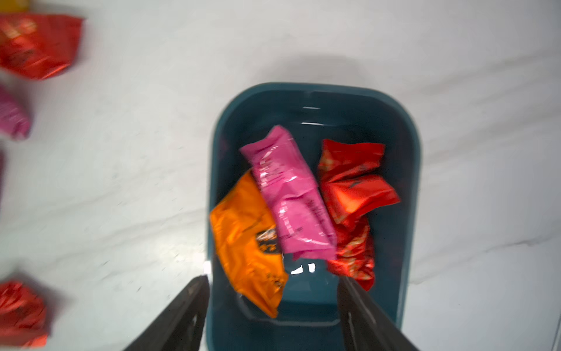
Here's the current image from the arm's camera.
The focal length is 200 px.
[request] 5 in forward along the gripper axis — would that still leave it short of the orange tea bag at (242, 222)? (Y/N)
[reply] N
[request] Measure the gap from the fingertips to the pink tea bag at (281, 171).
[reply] 8.5 cm
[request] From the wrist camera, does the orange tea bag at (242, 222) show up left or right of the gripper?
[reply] left
